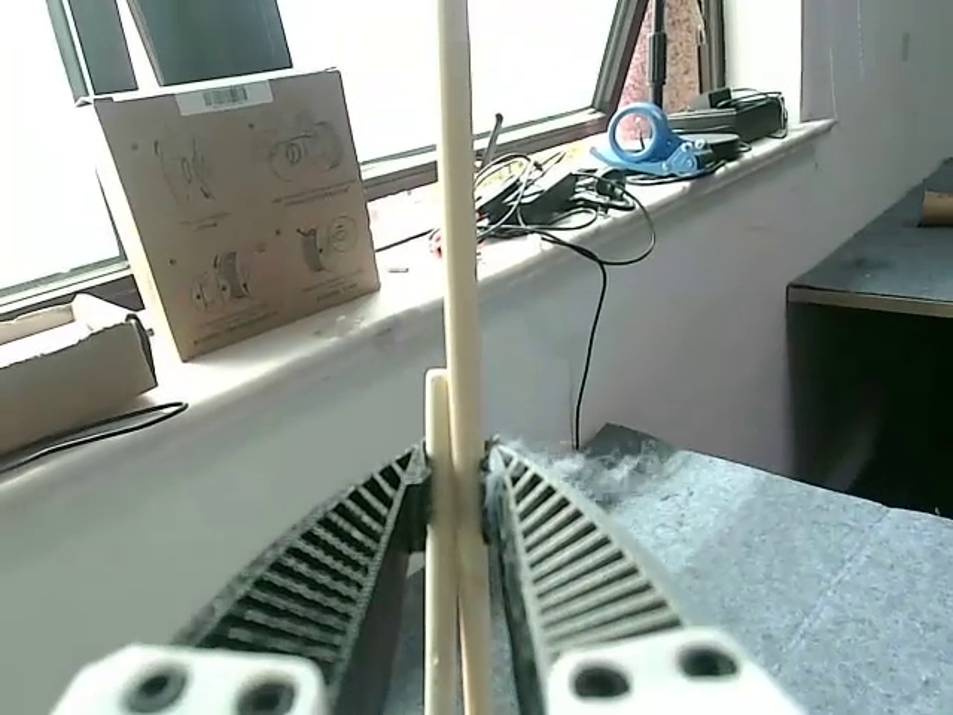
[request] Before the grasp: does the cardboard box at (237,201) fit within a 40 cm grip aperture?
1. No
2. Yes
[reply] 2
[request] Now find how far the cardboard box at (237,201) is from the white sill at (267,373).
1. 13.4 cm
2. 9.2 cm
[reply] 1
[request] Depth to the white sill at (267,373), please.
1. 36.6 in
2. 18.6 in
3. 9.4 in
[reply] 2
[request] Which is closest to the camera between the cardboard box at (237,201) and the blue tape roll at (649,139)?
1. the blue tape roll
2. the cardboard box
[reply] 2
